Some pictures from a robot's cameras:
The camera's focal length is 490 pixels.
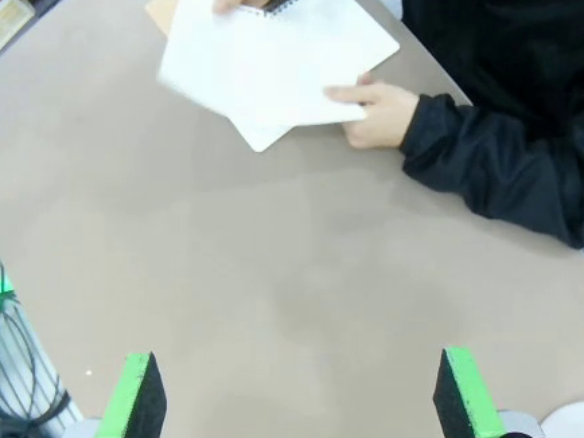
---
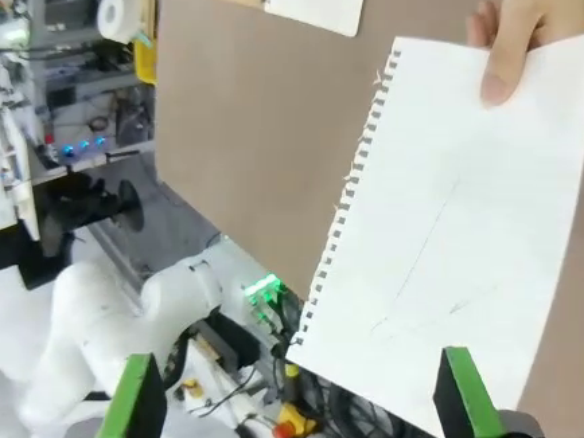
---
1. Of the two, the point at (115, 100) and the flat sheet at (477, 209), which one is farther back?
the point at (115, 100)
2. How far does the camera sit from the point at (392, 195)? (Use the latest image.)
27.0 centimeters
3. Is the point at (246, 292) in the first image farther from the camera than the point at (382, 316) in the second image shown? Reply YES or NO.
YES
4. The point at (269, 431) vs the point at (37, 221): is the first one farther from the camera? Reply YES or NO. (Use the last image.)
NO
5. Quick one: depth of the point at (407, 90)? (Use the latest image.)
27.9 centimeters
